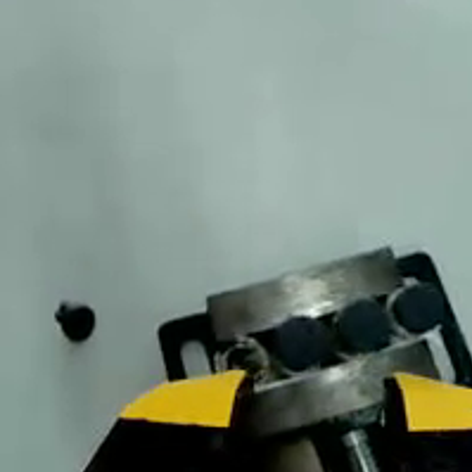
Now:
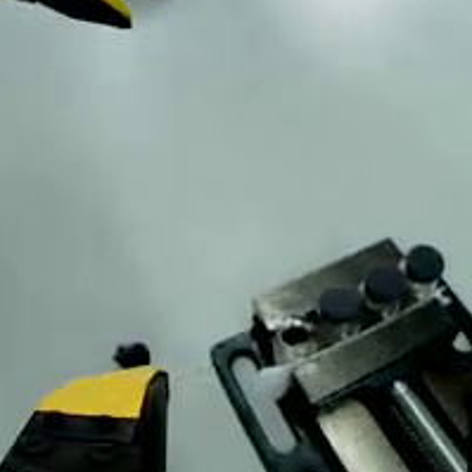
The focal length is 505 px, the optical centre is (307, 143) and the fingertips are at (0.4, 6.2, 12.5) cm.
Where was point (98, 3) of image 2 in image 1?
out of view
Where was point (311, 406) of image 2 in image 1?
[257, 439]
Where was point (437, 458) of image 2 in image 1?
out of view
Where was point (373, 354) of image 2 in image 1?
[334, 398]
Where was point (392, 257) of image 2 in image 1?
[385, 276]
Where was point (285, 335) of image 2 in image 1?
[236, 354]
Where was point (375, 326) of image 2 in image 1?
[342, 366]
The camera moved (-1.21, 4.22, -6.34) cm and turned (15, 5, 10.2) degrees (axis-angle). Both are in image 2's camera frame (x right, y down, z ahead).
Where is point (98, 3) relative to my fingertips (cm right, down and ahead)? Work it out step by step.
Same point in image 1: out of view, so can't triangulate
Depth ≈ 23.5 cm
Right of the camera ≈ -10.6 cm
Down from the camera ≈ -7.2 cm
Offset = (right, down, depth) - fingertips = (-10.6, -7.2, 23.5) - (0.4, 6.2, 12.5) = (-11.0, -13.4, 11.0) cm
Would the fingertips close on that exact spot? no
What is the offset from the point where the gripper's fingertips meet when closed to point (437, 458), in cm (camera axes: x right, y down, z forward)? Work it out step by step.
Same point in image 1: out of view, so can't triangulate
Depth ≈ 17.9 cm
Right of the camera ≈ 5.5 cm
Down from the camera ≈ 13.3 cm
Offset = (right, down, depth) - fingertips = (5.5, 13.3, 17.9) - (0.4, 6.2, 12.5) = (5.1, 7.1, 5.4) cm
Would the fingertips close on that exact spot? no
